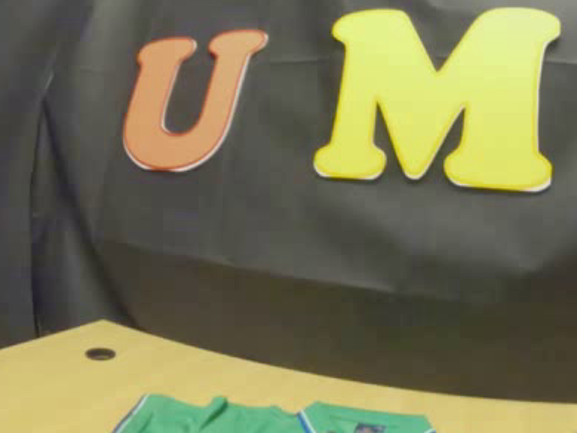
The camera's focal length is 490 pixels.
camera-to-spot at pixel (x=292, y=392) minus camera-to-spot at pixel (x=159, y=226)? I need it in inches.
Around -6.8in.
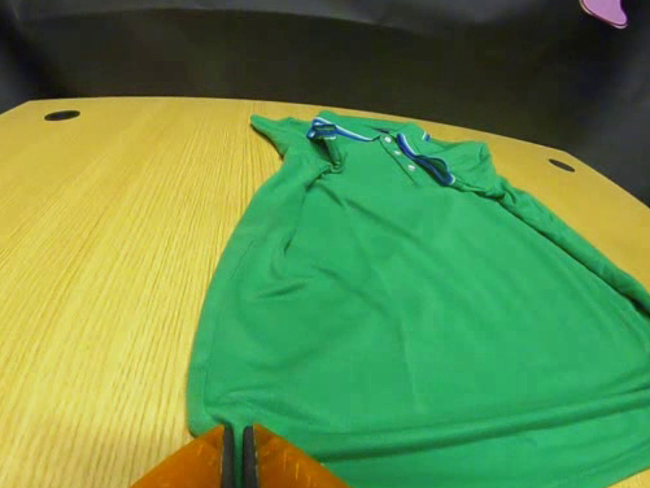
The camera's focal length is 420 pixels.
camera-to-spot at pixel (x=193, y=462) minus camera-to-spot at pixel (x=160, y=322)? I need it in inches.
Around -3.2in.
